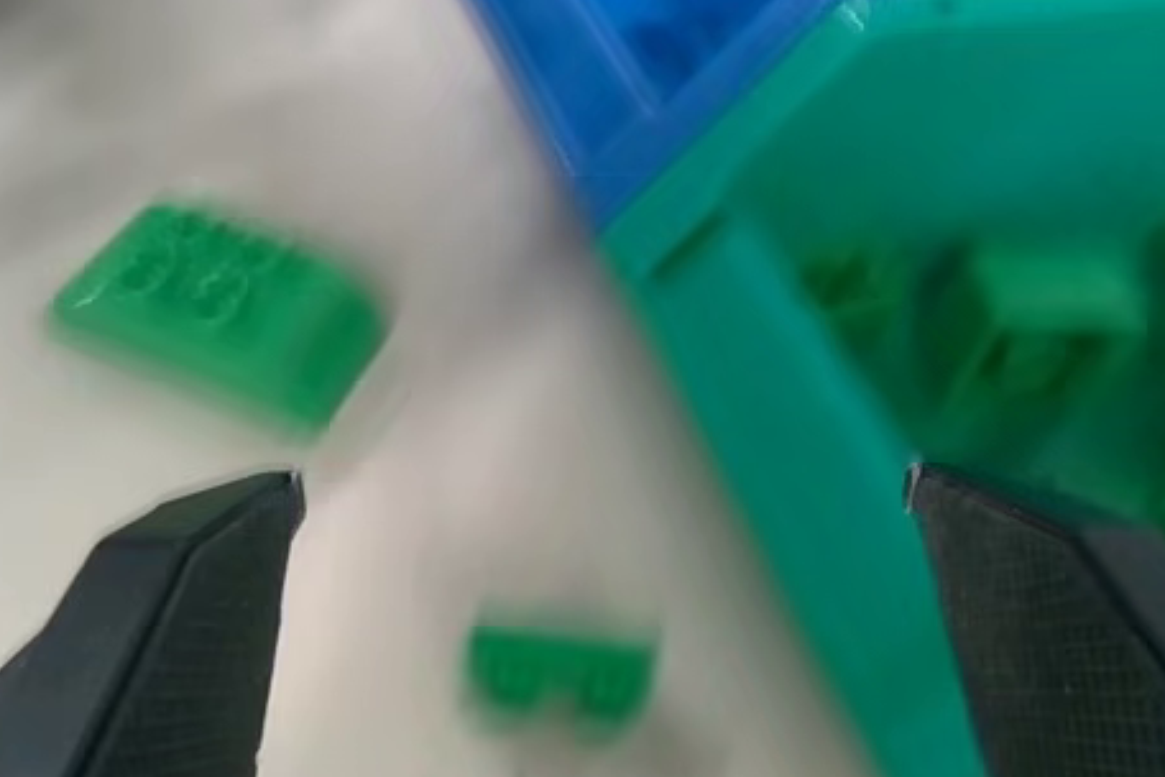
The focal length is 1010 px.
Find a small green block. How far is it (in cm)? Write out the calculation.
Location: (527, 665)
Edge pixels: (469, 657), (651, 684)
Apparent span = √((651 - 469)² + (684 - 657)²) = 184 px
Physical span ≈ 3.2 cm
Distance = focal length · physical span / apparent span = 1010 · 3.2 / 184 = 17.6 cm
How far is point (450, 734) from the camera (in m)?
0.181
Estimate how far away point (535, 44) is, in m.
0.235
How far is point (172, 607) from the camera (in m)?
0.069
